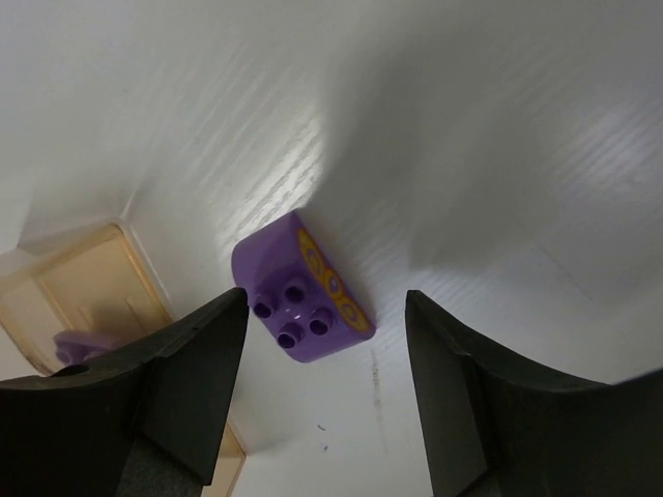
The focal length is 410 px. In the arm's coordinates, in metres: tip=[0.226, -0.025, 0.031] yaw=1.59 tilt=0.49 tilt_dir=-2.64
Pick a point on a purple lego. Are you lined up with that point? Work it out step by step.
Purple lego: at (314, 318)
Spot straight below the gripper: (333, 282)
Offset right in the image: about -0.005 m
Offset up in the image: about -0.014 m
Image right, in the arm's axes = (cos(yaw), sin(yaw)) = (cos(1.59), sin(1.59)) = (-0.019, 1.000)
Image up, in the arm's axes = (-sin(yaw), cos(yaw)) = (-1.000, -0.019)
Move = offset right * image right + offset up * image up = -0.005 * (-0.019, 1.000) + (-0.014) * (-1.000, -0.019) = (0.014, -0.005) m
Goal = tip + move = (0.226, -0.025) + (0.014, -0.005) = (0.240, -0.030) m
Length of the move = sqrt(0.014^2 + (-0.005)^2) = 0.015 m
Lined up (within 0.02 m)? 0.015 < 0.02, so yes
